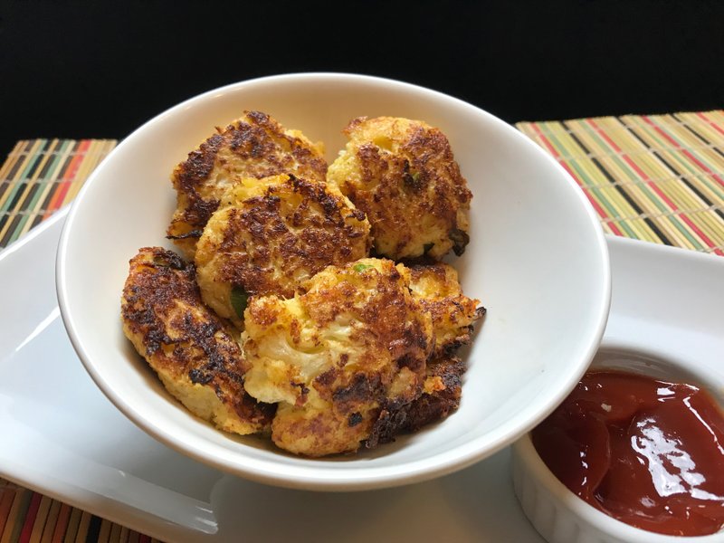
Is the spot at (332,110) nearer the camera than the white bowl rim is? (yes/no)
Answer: No
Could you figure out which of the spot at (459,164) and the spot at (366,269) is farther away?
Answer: spot at (459,164)
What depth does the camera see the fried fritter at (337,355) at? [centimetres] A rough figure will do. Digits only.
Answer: 27
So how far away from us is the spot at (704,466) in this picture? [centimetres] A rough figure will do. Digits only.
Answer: 30
